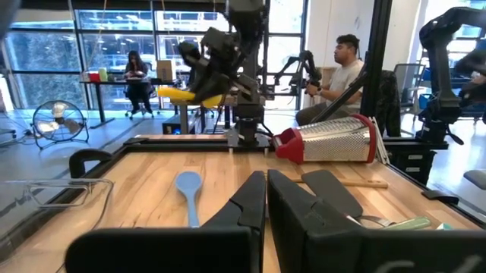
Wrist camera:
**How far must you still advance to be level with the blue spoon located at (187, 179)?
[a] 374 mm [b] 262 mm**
a

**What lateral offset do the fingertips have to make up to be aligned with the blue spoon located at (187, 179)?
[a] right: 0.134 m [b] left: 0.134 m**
b

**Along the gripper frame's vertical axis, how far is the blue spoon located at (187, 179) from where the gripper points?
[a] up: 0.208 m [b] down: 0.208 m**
b

